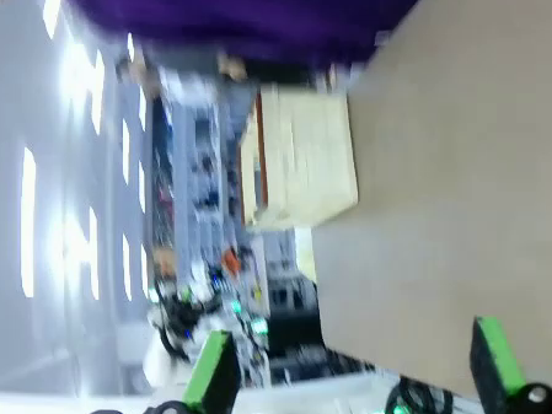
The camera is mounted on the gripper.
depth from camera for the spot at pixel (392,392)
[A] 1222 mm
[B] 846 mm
[B] 846 mm
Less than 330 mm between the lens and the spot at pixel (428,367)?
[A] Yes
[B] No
[B] No
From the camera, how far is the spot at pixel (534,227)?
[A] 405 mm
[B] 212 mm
[A] 405 mm
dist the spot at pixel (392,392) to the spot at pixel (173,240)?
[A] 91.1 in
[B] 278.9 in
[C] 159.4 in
[C] 159.4 in
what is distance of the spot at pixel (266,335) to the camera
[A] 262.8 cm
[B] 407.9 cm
[A] 262.8 cm
